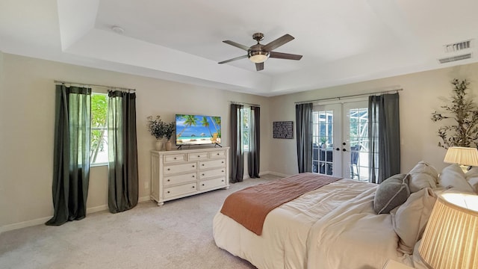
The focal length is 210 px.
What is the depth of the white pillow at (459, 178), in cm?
181.6
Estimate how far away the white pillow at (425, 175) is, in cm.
188.4
